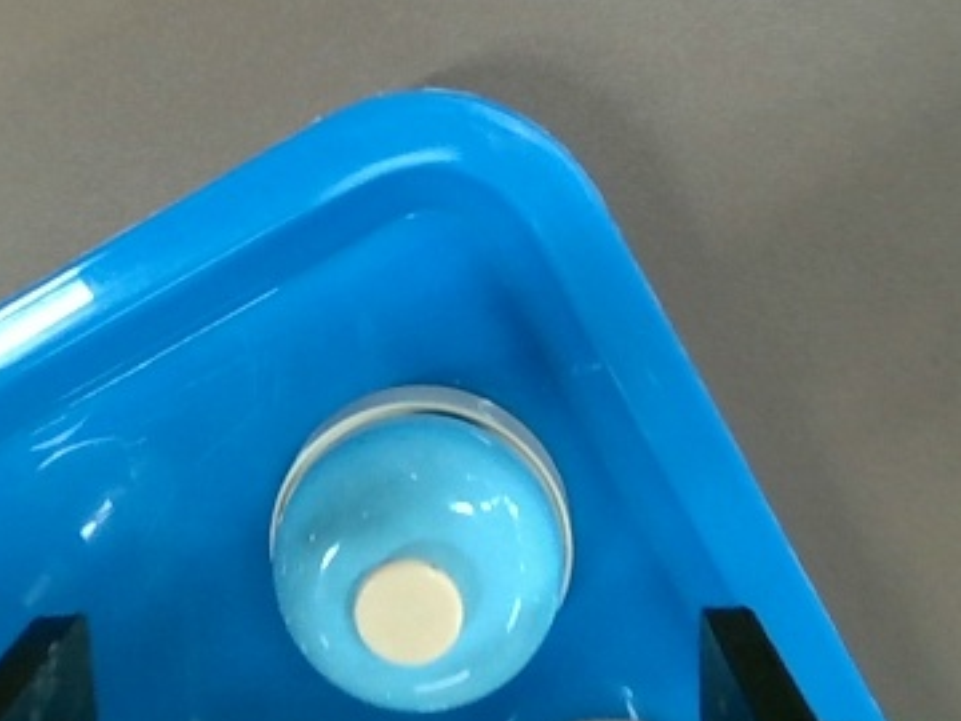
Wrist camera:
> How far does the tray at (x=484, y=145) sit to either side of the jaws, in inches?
0.6 in right, roughly.
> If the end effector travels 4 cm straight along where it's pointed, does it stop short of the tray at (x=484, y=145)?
no
